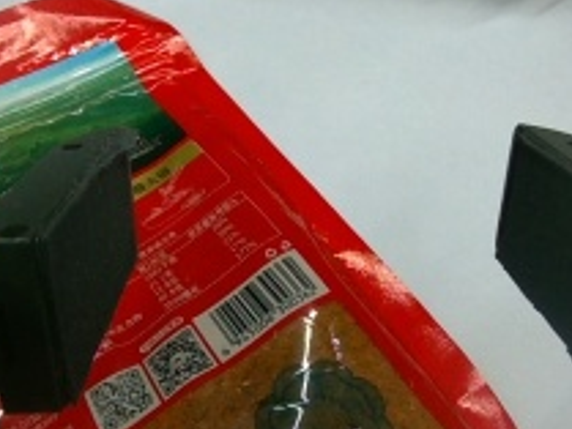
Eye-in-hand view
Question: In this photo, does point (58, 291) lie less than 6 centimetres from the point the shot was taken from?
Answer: Nope.

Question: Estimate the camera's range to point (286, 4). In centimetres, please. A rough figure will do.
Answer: 24 centimetres.

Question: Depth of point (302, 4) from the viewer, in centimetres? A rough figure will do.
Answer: 24 centimetres.

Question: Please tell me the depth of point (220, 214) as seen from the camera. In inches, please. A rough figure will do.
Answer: 6 inches.

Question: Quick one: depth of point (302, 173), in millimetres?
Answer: 192 millimetres.

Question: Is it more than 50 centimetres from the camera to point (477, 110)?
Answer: Nope.

